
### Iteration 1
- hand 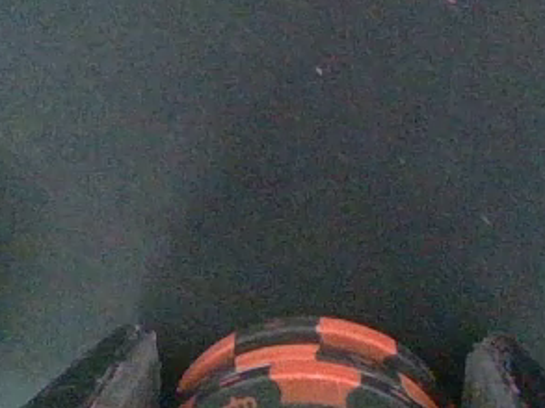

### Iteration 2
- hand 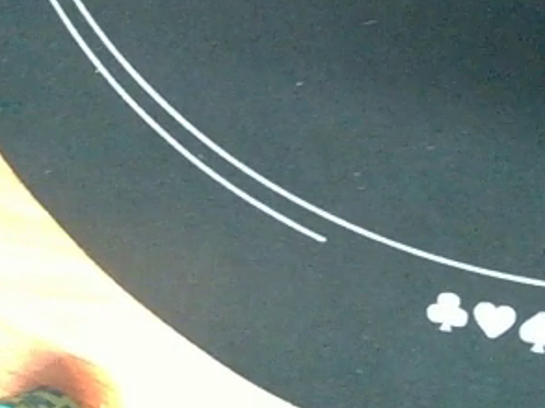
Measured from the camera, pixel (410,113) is eighteen centimetres away.
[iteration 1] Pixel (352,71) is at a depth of nine centimetres.
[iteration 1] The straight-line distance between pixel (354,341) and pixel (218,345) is two centimetres.
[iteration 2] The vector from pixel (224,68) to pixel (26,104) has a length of seven centimetres.
